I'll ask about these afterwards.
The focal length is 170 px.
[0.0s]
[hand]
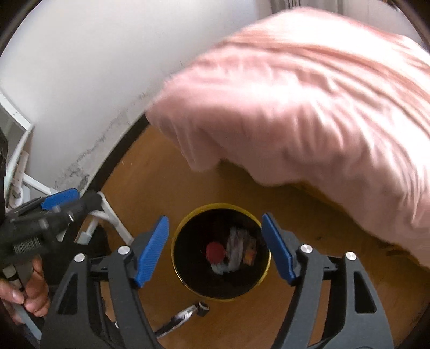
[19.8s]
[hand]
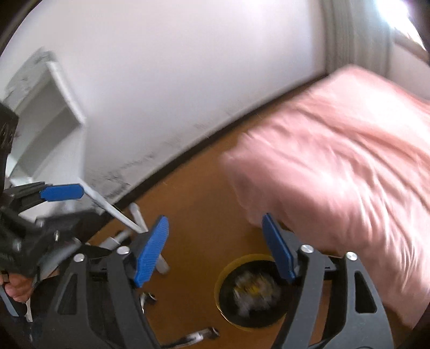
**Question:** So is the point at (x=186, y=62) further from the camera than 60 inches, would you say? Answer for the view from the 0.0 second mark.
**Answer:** No.

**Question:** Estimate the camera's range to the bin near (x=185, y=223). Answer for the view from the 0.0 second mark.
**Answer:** Roughly 16.0 inches.

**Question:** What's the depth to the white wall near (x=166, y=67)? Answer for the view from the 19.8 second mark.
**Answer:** Approximately 28.5 inches.

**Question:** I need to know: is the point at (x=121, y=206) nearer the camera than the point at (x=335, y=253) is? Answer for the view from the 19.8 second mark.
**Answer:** No.

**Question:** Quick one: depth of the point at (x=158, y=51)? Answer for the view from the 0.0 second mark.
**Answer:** I'd estimate 31.4 inches.

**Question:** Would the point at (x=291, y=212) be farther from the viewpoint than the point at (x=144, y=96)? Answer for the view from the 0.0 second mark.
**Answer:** No.

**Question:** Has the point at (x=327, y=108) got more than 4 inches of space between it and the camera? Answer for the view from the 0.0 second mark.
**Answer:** Yes.

